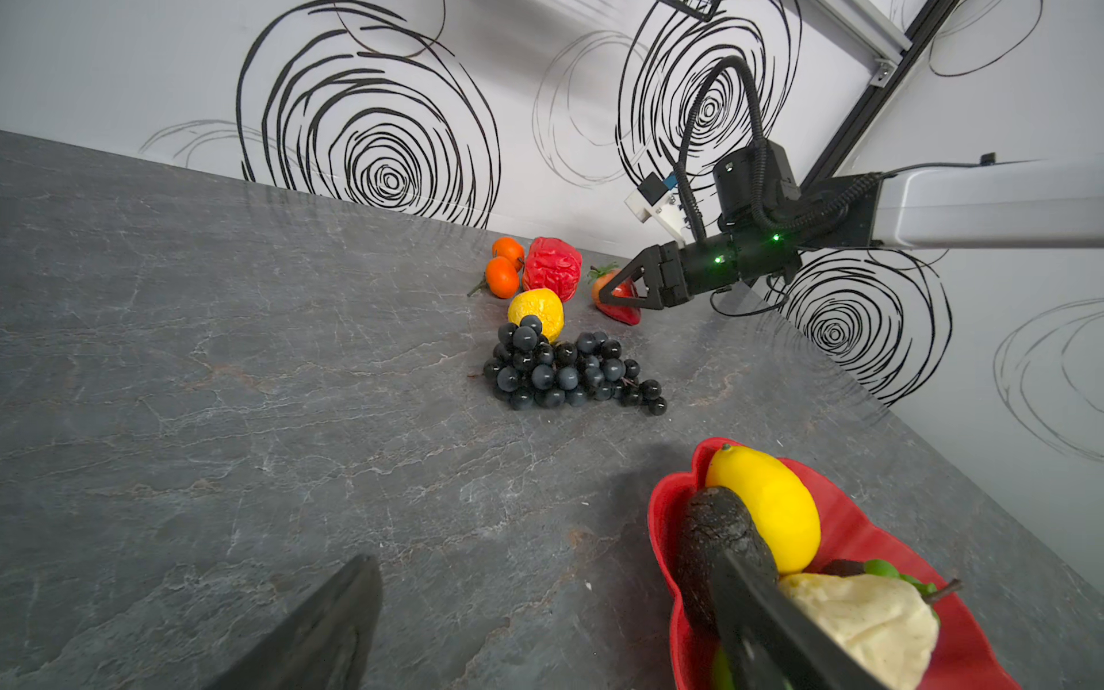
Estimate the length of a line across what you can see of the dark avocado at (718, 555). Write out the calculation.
Actual size ≈ 5.5 cm
Opposite edges: (675, 580), (758, 533)
Apparent size = √((758 − 675)² + (580 − 533)²) = 95 px
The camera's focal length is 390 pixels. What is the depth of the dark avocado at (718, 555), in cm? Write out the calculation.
Distance from the camera = focal length × actual size / apparent size = 390 × 5.5 / 95 = 22.6 cm
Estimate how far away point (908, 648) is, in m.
0.192
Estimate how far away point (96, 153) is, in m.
0.376
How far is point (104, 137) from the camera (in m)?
0.408
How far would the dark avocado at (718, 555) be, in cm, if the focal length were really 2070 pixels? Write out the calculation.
Distance from the camera = focal length × actual size / apparent size = 2070 × 5.5 / 95 = 119.8 cm
